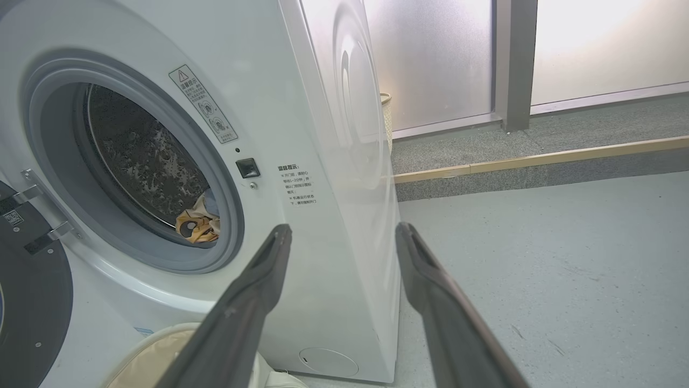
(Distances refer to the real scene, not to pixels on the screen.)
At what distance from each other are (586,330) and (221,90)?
0.742 meters

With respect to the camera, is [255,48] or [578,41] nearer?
[255,48]

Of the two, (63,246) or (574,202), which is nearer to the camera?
(63,246)

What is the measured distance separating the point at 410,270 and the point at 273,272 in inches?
1.74

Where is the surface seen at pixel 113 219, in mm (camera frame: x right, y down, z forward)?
(-407, 46, 462)

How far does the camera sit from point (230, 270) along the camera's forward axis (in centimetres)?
42.7

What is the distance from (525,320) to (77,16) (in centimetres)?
84.9

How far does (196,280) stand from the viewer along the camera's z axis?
18.42 inches

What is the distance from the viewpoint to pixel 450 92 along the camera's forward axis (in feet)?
3.587

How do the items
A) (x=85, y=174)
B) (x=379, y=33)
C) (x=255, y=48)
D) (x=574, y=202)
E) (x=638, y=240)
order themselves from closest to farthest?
(x=255, y=48), (x=85, y=174), (x=638, y=240), (x=574, y=202), (x=379, y=33)

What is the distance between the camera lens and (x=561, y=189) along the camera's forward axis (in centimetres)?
85.5

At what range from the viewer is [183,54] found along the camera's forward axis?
243 millimetres

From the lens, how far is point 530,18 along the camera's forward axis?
833 millimetres

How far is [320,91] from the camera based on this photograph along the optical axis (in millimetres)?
260

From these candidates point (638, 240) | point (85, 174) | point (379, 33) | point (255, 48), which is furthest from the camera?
point (379, 33)

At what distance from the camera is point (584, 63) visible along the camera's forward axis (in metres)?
0.947

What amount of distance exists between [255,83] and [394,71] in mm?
985

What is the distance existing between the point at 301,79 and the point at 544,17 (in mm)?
1131

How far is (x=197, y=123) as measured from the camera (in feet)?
0.957

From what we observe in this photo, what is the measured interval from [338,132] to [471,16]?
0.977 m

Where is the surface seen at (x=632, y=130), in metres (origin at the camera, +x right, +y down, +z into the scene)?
(0.961, -0.210, 0.824)

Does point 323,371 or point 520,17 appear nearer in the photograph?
point 323,371

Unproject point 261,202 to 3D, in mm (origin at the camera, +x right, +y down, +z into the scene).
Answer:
(-102, 12, 334)
